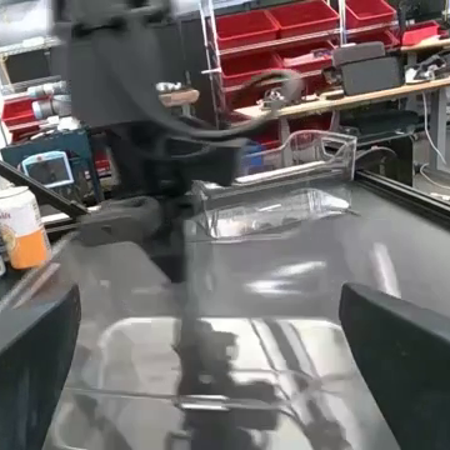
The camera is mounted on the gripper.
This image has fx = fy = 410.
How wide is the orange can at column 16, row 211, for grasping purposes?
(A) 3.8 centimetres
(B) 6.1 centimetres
B
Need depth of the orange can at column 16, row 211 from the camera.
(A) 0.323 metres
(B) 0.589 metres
B
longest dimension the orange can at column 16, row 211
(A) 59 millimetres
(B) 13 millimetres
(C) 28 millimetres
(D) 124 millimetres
D
